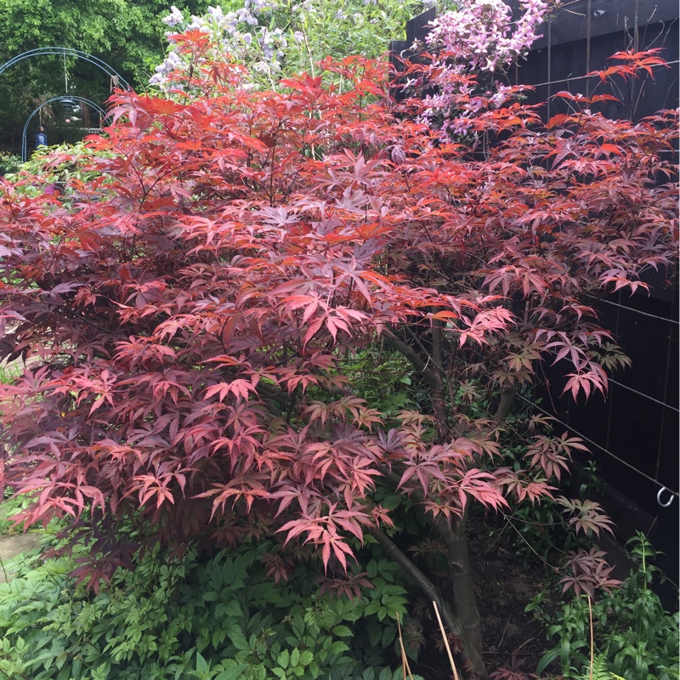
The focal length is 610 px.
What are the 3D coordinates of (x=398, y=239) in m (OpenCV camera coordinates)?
(0.21, -0.37, 2.21)

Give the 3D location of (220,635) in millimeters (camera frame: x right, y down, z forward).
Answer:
(-424, 1050, 2166)

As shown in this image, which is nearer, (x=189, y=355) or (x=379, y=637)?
(x=189, y=355)

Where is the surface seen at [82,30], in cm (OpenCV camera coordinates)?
(-724, -869, 1709)

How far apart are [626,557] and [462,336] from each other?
1440 mm

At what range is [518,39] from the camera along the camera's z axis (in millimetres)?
3107

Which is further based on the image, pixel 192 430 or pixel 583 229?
pixel 583 229

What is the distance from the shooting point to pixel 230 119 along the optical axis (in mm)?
2258

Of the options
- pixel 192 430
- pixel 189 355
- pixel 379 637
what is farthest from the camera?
pixel 379 637

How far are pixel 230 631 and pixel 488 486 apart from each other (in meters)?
1.08

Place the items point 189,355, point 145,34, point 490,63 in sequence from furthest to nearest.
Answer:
point 145,34
point 490,63
point 189,355

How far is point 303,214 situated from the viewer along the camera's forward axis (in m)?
2.14

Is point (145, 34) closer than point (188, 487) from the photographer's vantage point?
No

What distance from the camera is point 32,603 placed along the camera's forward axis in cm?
252

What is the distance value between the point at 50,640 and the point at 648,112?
3178 millimetres

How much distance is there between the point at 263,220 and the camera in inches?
70.5

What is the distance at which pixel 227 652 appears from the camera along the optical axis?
2.17m

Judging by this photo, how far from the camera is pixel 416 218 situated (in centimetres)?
200

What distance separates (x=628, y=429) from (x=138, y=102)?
226 centimetres

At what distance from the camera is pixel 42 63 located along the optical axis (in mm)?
17609

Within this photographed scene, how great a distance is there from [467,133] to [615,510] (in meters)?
2.21

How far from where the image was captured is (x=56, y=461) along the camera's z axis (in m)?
1.63

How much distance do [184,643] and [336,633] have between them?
62 centimetres
